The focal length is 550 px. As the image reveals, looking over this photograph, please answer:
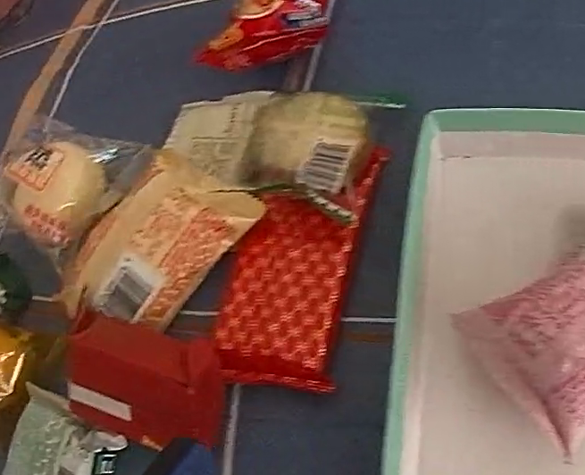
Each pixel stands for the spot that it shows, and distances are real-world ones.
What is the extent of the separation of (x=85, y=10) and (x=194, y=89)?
0.671 ft

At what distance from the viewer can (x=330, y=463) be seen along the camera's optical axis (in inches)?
7.82

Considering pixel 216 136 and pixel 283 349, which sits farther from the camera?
pixel 216 136

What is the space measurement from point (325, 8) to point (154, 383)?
21.7 cm

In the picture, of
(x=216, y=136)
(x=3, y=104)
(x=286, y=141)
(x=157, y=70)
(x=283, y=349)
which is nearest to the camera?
(x=283, y=349)

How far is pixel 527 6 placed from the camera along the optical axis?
27.1 cm

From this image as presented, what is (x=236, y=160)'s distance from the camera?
0.26 m

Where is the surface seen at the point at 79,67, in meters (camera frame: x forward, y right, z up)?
(0.383, -0.167, 0.128)

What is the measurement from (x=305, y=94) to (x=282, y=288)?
0.301 feet

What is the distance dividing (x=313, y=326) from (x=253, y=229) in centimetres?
5.7

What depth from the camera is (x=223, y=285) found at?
25.1 centimetres

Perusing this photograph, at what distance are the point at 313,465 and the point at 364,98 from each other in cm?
16.7

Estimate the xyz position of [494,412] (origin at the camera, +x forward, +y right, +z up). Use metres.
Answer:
(0.185, 0.073, -0.065)

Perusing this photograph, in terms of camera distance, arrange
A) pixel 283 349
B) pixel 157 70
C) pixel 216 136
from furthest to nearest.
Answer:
1. pixel 157 70
2. pixel 216 136
3. pixel 283 349

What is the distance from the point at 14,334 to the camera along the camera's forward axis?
0.25 metres

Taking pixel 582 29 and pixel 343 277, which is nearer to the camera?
pixel 343 277

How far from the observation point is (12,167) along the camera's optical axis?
0.27 metres

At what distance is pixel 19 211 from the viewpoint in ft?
0.88

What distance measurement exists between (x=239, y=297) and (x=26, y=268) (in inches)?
6.26

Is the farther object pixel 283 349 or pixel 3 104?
pixel 3 104

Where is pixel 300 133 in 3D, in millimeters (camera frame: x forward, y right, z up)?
(238, 2, 45)

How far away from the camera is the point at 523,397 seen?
0.16 metres

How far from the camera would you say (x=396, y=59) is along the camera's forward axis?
27.9 cm
